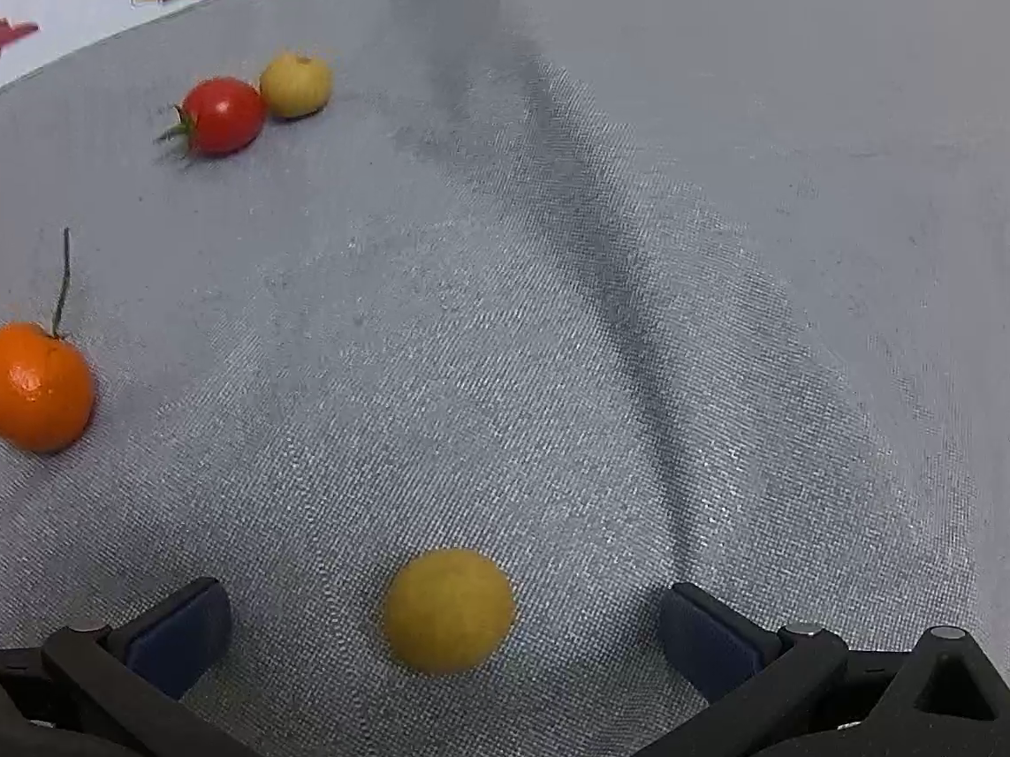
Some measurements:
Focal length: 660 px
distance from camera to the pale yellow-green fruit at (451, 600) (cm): 12
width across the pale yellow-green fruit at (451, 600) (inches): 1
